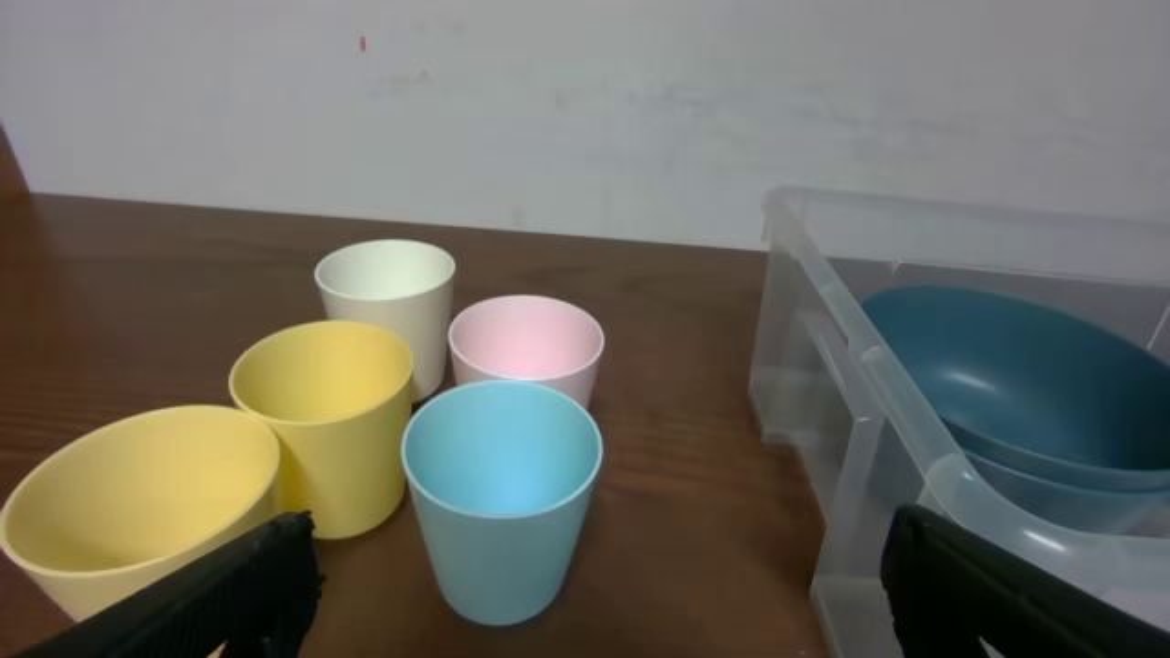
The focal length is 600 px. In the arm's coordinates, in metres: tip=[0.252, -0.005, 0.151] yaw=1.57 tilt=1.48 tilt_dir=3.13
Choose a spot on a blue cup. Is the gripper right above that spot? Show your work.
Blue cup: at (501, 441)
Spot straight below the gripper: below the picture
Offset right in the picture ~ -0.028 m
Offset up in the picture ~ 0.147 m
Picture right, in the arm's axes = (cos(yaw), sin(yaw)) = (cos(1.57), sin(1.57)) = (0.001, 1.000)
Picture up, in the arm's axes = (-sin(yaw), cos(yaw)) = (-1.000, 0.001)
Move = offset right * picture right + offset up * picture up = -0.028 * (0.001, 1.000) + 0.147 * (-1.000, 0.001) = (-0.147, -0.028) m
New position = tip + move = (0.252, -0.005) + (-0.147, -0.028) = (0.105, -0.033) m
Length of the move = sqrt((-0.147)**2 + (-0.028)**2) = 0.150 m
Lined up (within 0.02 m)? 0.150 >= 0.02, so no
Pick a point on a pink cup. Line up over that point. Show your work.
Pink cup: at (521, 337)
Spot straight below the gripper: below the picture
Offset right in the picture ~ -0.029 m
Offset up in the picture ~ 0.249 m
Picture right, in the arm's axes = (cos(yaw), sin(yaw)) = (cos(1.57), sin(1.57)) = (0.001, 1.000)
Picture up, in the arm's axes = (-sin(yaw), cos(yaw)) = (-1.000, 0.001)
Move = offset right * picture right + offset up * picture up = -0.029 * (0.001, 1.000) + 0.249 * (-1.000, 0.001) = (-0.249, -0.029) m
New position = tip + move = (0.252, -0.005) + (-0.249, -0.029) = (0.003, -0.034) m
Length of the move = sqrt((-0.249)**2 + (-0.029)**2) = 0.251 m
Lined up already (within 0.02 m)? 0.251 >= 0.02, so no
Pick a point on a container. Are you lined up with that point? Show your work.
Container: at (863, 245)
Spot straight below the gripper: below the picture
Offset right in the picture ~ 0.177 m
Offset up in the picture ~ 0.278 m
Picture right, in the arm's axes = (cos(yaw), sin(yaw)) = (cos(1.57), sin(1.57)) = (0.001, 1.000)
Picture up, in the arm's axes = (-sin(yaw), cos(yaw)) = (-1.000, 0.001)
Move = offset right * picture right + offset up * picture up = 0.177 * (0.001, 1.000) + 0.278 * (-1.000, 0.001) = (-0.278, 0.177) m
New position = tip + move = (0.252, -0.005) + (-0.278, 0.177) = (-0.026, 0.172) m
Length of the move = sqrt((-0.278)**2 + 0.177**2) = 0.330 m
Lined up (within 0.02 m)? 0.330 >= 0.02, so no
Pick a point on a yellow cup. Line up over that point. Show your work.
Yellow cup: at (319, 381)
Spot straight below the gripper: below the picture
Offset right in the picture ~ -0.130 m
Offset up in the picture ~ 0.190 m
Picture right, in the arm's axes = (cos(yaw), sin(yaw)) = (cos(1.57), sin(1.57)) = (0.001, 1.000)
Picture up, in the arm's axes = (-sin(yaw), cos(yaw)) = (-1.000, 0.001)
Move = offset right * picture right + offset up * picture up = -0.130 * (0.001, 1.000) + 0.190 * (-1.000, 0.001) = (-0.190, -0.130) m
New position = tip + move = (0.252, -0.005) + (-0.190, -0.130) = (0.062, -0.135) m
Length of the move = sqrt((-0.190)**2 + (-0.130)**2) = 0.230 m
Lined up already (within 0.02 m)? 0.230 >= 0.02, so no
